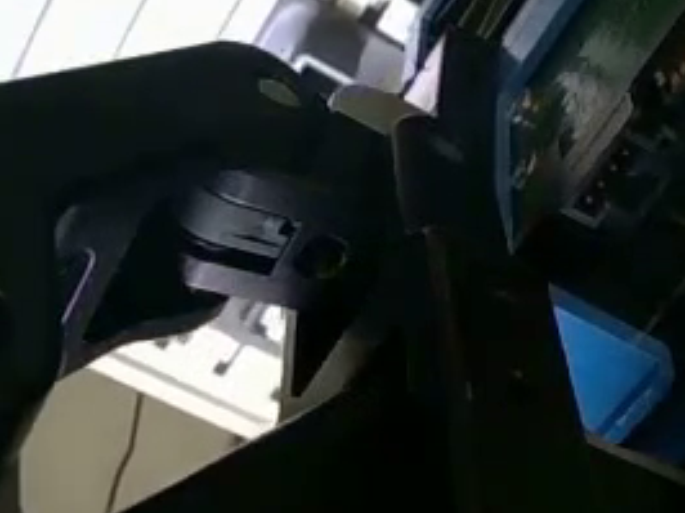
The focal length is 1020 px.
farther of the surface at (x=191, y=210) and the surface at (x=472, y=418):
The surface at (x=191, y=210)
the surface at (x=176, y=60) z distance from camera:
4.3 inches
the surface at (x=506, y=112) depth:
5.3 inches
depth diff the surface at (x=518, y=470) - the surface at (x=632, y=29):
-1.7 inches
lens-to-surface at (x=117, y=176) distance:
3.7 inches
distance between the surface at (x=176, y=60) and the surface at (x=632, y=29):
2.1 inches
